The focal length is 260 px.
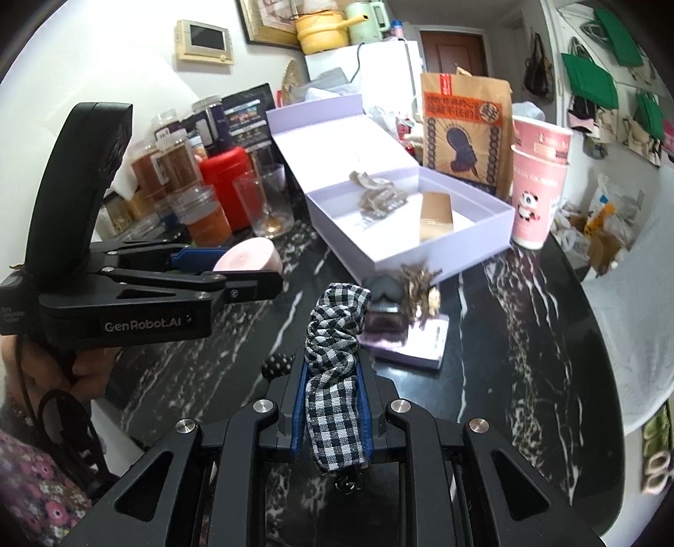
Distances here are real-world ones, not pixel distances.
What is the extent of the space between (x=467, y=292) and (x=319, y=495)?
0.243 metres

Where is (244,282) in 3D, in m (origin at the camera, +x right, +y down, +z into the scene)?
(-0.050, -0.003, 0.141)

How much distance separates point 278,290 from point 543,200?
1.074 ft

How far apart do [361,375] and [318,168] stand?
15.84 inches

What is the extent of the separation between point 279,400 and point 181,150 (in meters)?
0.433

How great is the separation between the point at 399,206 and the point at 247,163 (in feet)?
0.942

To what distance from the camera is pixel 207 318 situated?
10.1cm

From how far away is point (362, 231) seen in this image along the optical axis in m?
0.383

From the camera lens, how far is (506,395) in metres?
0.165

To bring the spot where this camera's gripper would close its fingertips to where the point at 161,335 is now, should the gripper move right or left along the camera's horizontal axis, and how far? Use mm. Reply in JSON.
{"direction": "left", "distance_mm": 70}

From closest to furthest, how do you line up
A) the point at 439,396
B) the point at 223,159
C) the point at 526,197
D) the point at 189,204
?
the point at 439,396
the point at 526,197
the point at 189,204
the point at 223,159

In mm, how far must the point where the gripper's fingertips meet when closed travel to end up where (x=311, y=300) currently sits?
169

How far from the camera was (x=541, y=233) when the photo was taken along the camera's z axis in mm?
265

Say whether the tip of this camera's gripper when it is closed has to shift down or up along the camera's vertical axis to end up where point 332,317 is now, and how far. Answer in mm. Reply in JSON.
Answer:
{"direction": "up", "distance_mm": 23}

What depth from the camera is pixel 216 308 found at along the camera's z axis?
0.109m

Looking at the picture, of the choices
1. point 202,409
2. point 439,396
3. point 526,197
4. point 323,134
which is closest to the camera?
point 439,396

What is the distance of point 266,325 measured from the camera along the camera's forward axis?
27.9 cm

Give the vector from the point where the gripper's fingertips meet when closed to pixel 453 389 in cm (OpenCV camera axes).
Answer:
(9.8, 4.7, 5.5)

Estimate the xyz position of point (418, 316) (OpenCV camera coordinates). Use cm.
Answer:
(7.8, 2.6, 22.4)

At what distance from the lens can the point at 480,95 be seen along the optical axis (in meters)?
0.261

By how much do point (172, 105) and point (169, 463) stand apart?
2.115 ft

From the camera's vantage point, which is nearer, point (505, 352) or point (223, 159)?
point (505, 352)

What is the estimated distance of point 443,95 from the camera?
305mm

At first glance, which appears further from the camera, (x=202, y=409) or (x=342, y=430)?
(x=202, y=409)

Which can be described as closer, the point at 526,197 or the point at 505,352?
the point at 505,352

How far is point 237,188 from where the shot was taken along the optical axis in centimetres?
36.2

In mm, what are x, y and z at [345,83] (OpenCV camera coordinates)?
(39, -594, 582)
